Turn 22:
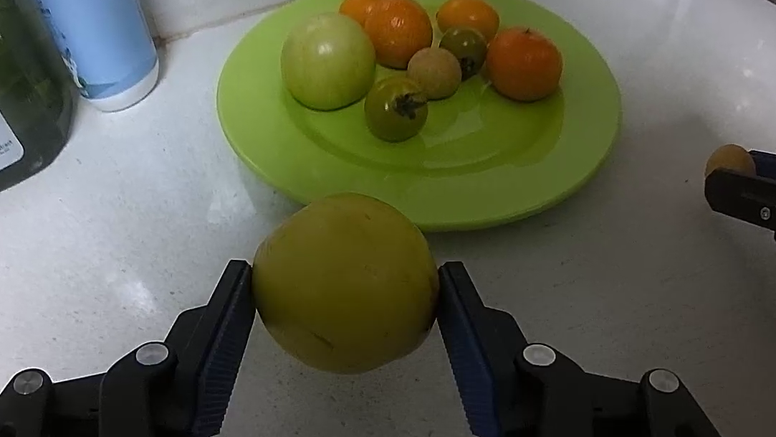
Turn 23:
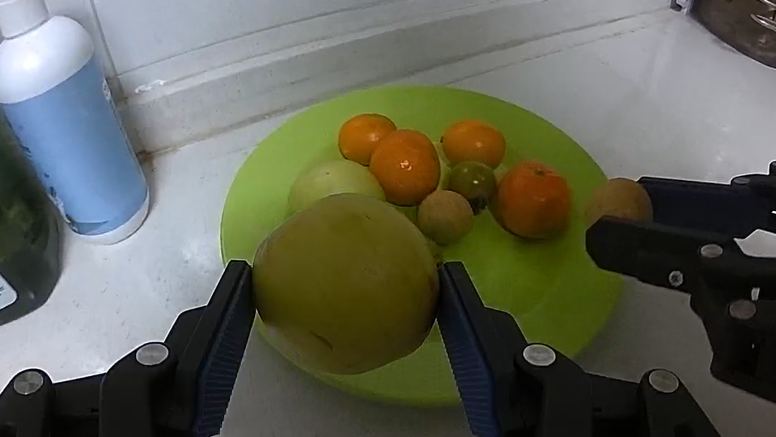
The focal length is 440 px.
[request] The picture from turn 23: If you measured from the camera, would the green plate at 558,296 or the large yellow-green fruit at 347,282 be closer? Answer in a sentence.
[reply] The large yellow-green fruit is in front.
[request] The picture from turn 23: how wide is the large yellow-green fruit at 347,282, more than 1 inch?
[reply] yes
